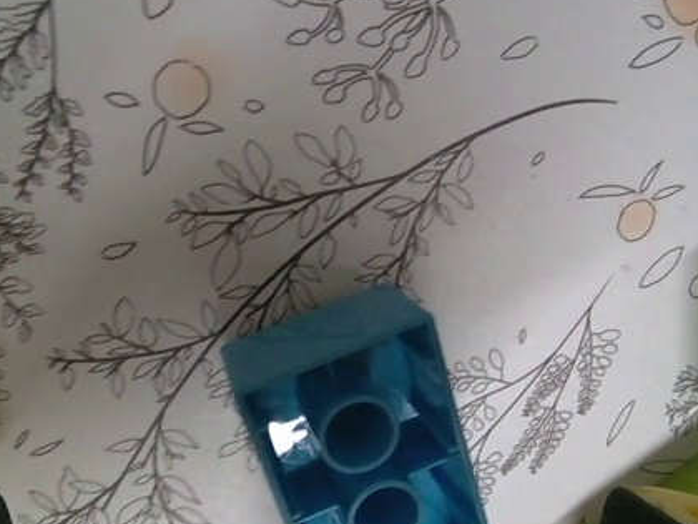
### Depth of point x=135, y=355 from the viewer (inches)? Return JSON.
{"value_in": 4}

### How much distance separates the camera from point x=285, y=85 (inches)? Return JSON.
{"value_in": 4}

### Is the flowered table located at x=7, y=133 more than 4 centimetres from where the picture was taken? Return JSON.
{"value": true}

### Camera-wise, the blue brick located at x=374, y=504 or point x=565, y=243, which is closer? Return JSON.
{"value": "blue brick located at x=374, y=504"}

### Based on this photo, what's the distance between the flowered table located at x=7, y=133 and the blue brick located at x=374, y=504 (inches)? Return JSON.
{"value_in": 3}

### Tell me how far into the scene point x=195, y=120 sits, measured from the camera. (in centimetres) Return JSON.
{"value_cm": 10}

